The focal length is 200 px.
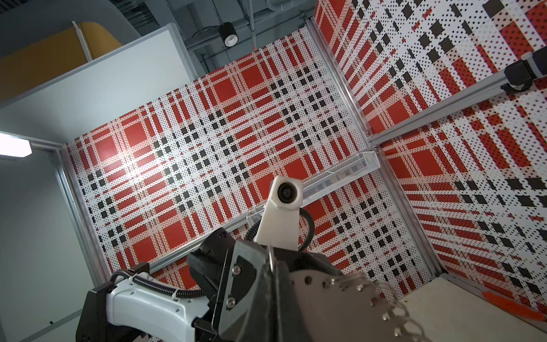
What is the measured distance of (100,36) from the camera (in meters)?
1.392

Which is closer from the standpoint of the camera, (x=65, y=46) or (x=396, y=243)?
(x=396, y=243)

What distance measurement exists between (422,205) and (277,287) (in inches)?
29.27

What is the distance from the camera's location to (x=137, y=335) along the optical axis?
32.7cm

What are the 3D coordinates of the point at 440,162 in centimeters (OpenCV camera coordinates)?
(42.5, -2.0, 51.2)

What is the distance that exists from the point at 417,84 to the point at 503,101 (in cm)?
16.4

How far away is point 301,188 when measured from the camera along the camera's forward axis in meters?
0.225

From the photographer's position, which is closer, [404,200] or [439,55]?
[439,55]

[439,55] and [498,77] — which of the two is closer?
[498,77]

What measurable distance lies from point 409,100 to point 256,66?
52.8 centimetres

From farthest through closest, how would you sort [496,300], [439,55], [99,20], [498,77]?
1. [99,20]
2. [496,300]
3. [439,55]
4. [498,77]

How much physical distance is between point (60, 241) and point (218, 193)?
600 mm

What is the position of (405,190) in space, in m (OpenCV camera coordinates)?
(0.450, 0.060, 0.685)

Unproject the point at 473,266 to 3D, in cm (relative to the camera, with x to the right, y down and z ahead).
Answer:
(55.9, 24.9, 56.7)

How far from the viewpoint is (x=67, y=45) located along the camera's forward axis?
4.179 feet

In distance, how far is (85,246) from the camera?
0.689 m

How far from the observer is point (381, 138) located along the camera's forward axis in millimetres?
647

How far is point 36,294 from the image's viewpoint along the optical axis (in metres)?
0.725

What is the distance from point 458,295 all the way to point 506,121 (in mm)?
456

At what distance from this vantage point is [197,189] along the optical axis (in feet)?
2.394

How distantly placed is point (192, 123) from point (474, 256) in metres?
0.955

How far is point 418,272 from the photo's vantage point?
0.709m

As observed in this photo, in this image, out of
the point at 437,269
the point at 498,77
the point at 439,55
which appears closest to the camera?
the point at 498,77
